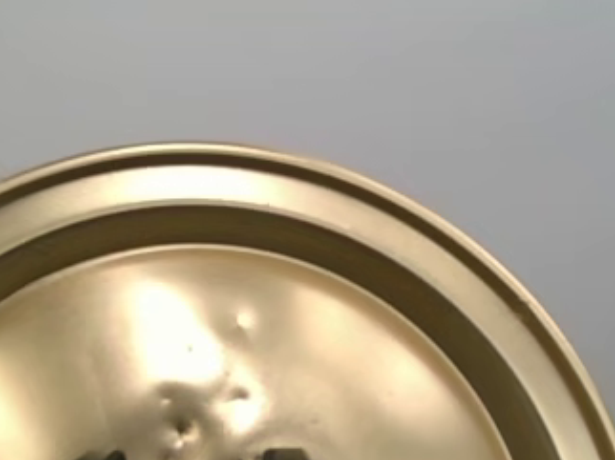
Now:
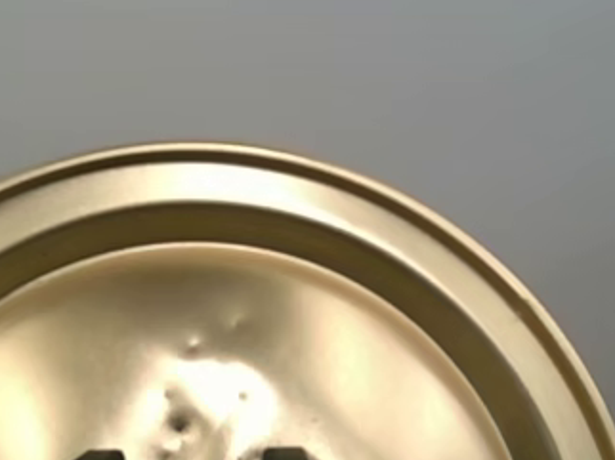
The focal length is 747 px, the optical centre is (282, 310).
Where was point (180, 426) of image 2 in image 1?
moved
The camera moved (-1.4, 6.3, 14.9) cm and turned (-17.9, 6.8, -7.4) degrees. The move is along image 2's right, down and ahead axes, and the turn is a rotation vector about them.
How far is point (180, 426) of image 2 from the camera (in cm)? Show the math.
Same point in image 1: it moved, so can't triangulate
Depth by eye ≈ 16.0 cm
